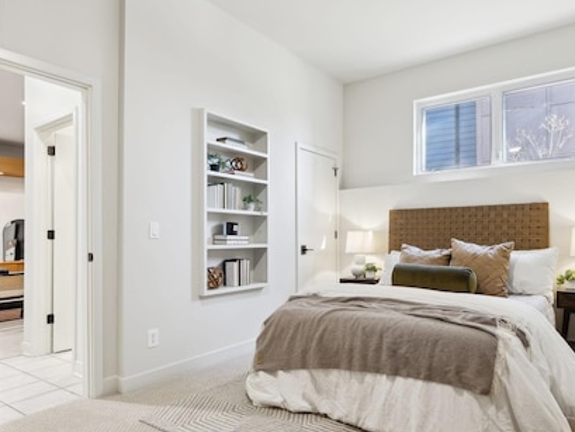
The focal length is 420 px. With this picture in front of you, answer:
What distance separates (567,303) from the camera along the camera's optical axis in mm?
3109

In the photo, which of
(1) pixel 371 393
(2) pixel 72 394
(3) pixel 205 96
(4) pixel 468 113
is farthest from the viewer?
(4) pixel 468 113

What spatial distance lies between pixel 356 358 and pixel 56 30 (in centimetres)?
270

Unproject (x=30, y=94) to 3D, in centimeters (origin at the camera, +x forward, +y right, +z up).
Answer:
(420, -226, 106)

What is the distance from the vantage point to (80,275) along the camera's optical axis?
120 inches

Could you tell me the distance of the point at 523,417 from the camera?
67.3 inches

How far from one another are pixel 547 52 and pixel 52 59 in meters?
4.10

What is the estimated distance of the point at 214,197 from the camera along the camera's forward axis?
382 centimetres

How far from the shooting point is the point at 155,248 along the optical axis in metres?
3.31

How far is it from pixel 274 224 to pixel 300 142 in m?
1.01

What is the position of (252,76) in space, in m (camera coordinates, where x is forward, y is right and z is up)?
(4.22, -0.31, 1.32)

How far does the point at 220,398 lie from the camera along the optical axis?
9.12ft

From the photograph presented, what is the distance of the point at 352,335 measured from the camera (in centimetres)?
235

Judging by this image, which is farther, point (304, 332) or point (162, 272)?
point (162, 272)

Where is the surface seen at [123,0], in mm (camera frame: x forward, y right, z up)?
(3244, -1122, 1494)

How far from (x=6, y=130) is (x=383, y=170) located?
571 centimetres

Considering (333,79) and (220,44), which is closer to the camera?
(220,44)

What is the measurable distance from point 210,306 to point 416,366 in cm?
209

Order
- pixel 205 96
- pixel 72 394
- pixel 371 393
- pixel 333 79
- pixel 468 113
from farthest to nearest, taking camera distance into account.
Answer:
pixel 333 79
pixel 468 113
pixel 205 96
pixel 72 394
pixel 371 393

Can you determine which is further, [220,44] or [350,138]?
[350,138]

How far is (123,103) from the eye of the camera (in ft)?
10.5

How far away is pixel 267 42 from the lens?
4.40m

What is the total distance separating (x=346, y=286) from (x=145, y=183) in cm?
165
